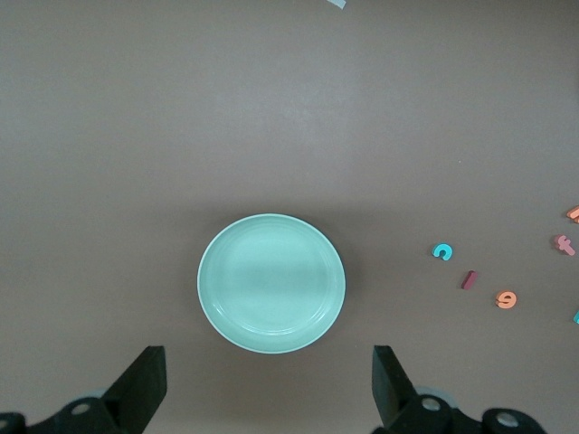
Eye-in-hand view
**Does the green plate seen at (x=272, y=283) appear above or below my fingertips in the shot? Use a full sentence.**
The green plate seen at (x=272, y=283) appears above the fingertips in the shot.

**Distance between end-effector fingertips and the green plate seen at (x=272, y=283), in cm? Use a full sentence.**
The green plate seen at (x=272, y=283) lies roughly 32.7 centimeters from the fingertips.

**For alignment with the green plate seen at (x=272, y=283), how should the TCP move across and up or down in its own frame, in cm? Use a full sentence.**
The alignment correction needed for the green plate seen at (x=272, y=283) in the end effector's frame is 1.7 centimeters to the left and 5.3 centimeters down.

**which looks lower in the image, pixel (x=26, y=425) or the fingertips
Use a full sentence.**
Pixel (x=26, y=425) is lower in the image.

